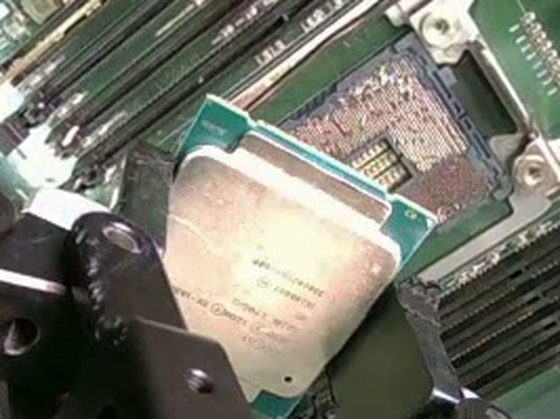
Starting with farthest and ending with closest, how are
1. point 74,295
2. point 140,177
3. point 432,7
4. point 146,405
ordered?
point 432,7 > point 140,177 > point 74,295 > point 146,405

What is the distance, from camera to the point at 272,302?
150 millimetres

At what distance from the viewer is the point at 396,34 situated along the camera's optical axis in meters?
0.213

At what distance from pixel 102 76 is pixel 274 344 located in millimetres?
93

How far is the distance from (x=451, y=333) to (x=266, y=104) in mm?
87

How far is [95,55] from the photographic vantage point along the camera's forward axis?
209 mm

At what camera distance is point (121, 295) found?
3.95 inches

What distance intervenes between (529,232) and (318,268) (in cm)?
10.7

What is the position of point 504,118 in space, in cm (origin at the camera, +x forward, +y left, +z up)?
(22.3, -5.7, 2.3)

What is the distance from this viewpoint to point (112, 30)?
20.7 cm

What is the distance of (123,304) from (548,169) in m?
0.154

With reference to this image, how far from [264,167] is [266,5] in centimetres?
7.5

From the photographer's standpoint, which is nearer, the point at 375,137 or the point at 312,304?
the point at 312,304

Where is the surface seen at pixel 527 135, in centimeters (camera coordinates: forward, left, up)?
(22.3, -6.3, 1.8)

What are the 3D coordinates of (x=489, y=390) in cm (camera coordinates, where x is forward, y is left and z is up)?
(25.3, -6.3, -5.5)

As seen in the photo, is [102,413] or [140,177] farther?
[140,177]

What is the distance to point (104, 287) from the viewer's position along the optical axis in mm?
101

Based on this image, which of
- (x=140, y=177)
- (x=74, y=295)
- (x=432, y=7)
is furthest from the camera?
(x=432, y=7)

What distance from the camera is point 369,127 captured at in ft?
0.722

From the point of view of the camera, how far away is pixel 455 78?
8.57 inches

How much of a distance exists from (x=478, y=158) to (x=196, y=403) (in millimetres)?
157

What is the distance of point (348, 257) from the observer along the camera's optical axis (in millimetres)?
148

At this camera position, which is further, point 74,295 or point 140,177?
point 140,177
